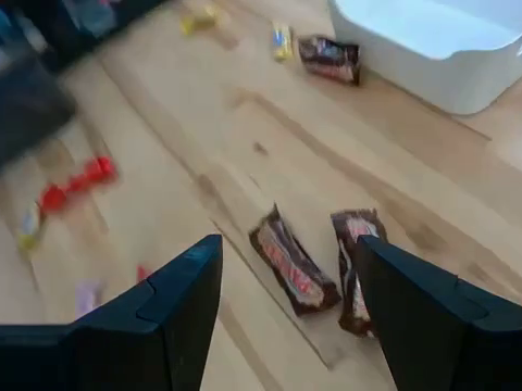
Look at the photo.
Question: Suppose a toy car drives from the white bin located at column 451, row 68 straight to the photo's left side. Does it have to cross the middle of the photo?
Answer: yes

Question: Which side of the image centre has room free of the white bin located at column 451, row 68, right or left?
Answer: left

